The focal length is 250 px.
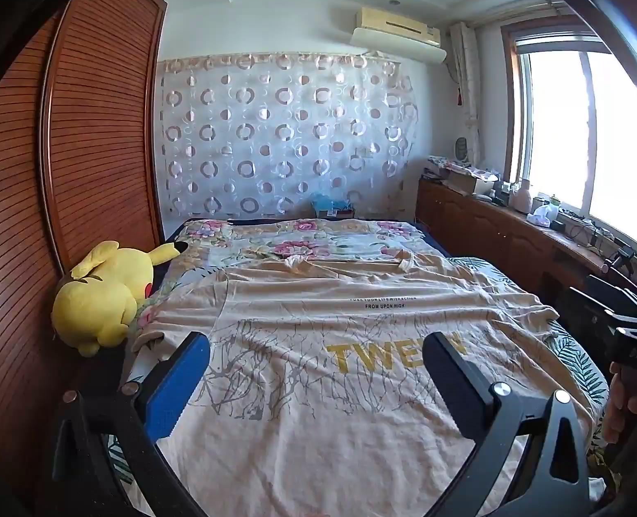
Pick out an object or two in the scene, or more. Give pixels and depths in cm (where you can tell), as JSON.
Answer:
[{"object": "bed", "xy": [309, 239], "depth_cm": 133.0}, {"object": "yellow plush toy", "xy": [103, 293], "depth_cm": 43.8}, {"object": "beige T-shirt", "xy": [321, 383], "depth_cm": 23.7}, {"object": "wooden wardrobe", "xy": [87, 132]}]

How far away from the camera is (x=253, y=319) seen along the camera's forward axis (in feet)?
1.04

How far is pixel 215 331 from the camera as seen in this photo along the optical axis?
0.963ft

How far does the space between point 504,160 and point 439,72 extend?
1087 mm

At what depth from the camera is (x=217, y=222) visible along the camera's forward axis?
1392mm

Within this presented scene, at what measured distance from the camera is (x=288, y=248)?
4.027 feet

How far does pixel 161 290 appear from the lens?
71.8 cm

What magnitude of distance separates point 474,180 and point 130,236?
82.73 inches

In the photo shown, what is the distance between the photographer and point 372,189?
2.17 m

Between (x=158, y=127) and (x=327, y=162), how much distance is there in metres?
1.51

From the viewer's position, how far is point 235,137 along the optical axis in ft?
5.99

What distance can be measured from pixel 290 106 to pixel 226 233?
1225 mm

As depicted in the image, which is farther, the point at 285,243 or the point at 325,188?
the point at 325,188

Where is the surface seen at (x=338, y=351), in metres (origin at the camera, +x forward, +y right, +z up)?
(0.280, 0.024, -0.108)

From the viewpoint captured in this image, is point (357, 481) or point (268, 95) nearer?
point (357, 481)

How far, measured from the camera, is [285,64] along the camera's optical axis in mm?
1616

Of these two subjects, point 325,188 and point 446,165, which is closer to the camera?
point 446,165

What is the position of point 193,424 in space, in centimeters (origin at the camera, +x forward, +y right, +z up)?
(17.6, -11.5, -15.3)
